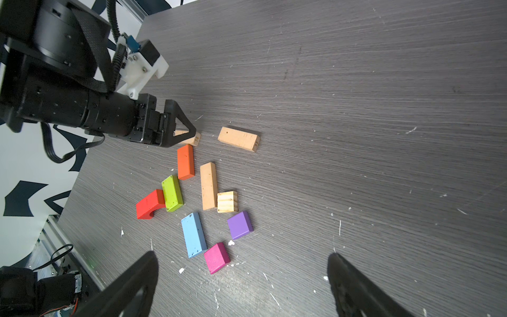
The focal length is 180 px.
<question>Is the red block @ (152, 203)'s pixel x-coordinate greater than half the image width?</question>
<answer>no</answer>
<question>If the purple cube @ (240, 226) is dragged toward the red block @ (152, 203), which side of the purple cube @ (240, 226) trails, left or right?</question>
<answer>right</answer>
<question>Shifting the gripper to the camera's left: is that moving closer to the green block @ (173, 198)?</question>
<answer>yes</answer>
